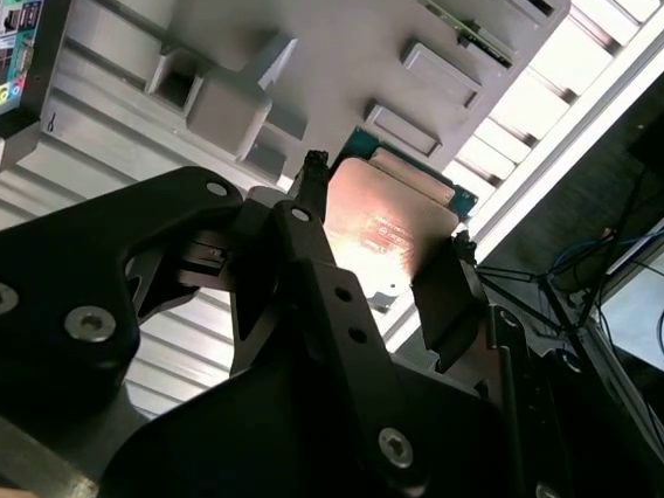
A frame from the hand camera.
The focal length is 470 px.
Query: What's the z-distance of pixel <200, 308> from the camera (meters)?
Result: 0.454 m
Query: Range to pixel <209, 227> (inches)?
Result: 4.0 in
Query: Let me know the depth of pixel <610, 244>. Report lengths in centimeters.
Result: 117.2 cm
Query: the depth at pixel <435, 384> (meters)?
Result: 0.086 m
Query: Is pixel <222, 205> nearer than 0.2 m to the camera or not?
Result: yep
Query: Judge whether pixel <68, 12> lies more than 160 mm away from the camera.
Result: yep
